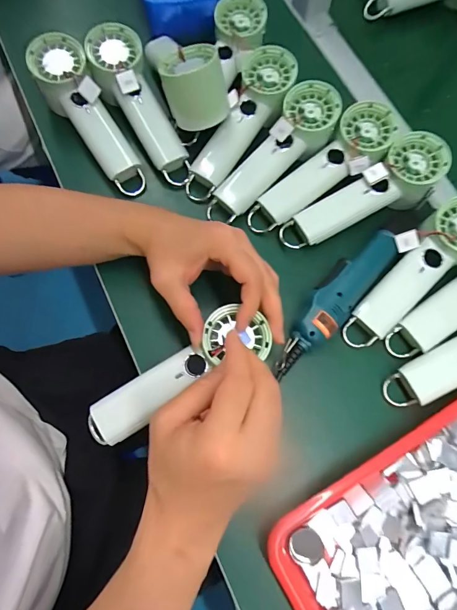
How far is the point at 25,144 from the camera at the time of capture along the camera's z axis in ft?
2.24

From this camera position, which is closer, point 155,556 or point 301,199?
point 155,556

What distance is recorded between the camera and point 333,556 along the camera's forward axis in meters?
0.33

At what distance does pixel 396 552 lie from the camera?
1.088 ft

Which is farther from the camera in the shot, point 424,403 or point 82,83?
point 82,83

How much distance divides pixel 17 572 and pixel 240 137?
48.7cm

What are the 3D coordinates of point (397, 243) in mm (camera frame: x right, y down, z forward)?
(182, -66, 395)

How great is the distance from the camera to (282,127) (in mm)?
398

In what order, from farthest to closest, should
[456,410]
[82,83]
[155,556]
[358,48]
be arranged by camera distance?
[358,48] > [82,83] > [456,410] > [155,556]

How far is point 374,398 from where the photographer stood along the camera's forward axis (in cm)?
38.2

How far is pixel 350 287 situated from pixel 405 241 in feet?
0.26

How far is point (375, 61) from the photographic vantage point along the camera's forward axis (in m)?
0.66

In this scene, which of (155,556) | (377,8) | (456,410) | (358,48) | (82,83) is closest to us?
(155,556)

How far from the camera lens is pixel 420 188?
1.305ft

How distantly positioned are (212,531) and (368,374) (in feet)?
0.73

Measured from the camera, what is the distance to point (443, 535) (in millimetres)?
330

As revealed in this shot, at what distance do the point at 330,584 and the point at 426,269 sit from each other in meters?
0.32

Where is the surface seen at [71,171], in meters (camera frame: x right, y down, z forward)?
(-0.208, -0.177, 0.485)

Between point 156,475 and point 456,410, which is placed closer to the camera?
point 156,475

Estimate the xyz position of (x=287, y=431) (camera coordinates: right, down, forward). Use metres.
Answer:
(0.061, 0.132, 0.383)

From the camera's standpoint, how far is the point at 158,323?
0.41m

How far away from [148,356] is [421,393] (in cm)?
28.9

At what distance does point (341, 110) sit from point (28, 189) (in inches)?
13.57
